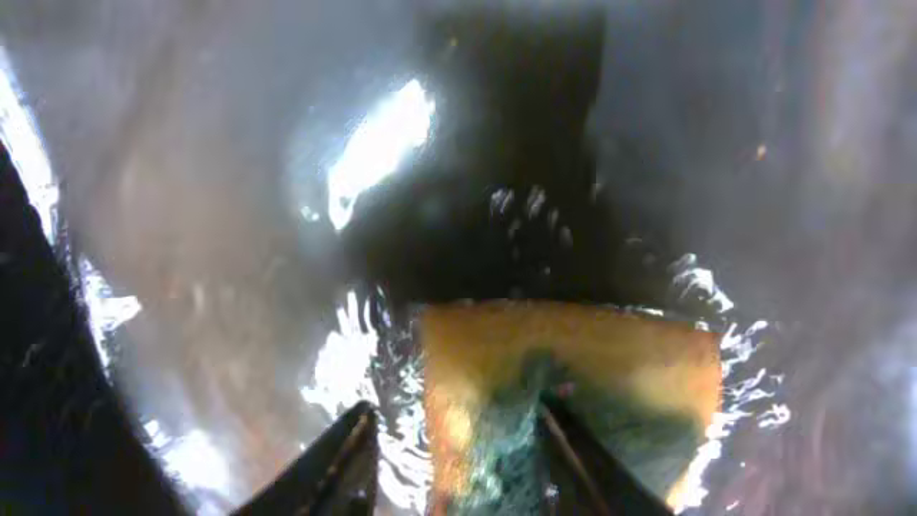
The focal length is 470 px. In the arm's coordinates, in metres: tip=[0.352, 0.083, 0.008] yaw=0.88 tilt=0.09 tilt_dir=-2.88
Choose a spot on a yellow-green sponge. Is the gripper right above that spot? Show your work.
Yellow-green sponge: pixel (573, 380)
Spot straight below the gripper: (453, 426)
Offset right in the image ≈ 0.021 m
Offset up in the image ≈ 0.020 m
Image right, in the arm's axes = (cos(yaw), sin(yaw)) = (cos(0.88), sin(0.88)) = (0.637, 0.771)
Image up, in the arm's axes = (-sin(yaw), cos(yaw)) = (-0.771, 0.637)
Move = offset right × image right + offset up × image up = 0.021 × (0.637, 0.771) + 0.020 × (-0.771, 0.637) = (-0.002, 0.029) m
New position = tip + move = (0.352, 0.083) + (-0.002, 0.029) = (0.350, 0.112) m
Length of the move = √((-0.002)² + 0.029²) = 0.029 m
Lined up (within 0.02 m)? 0.029 ≥ 0.02, so no
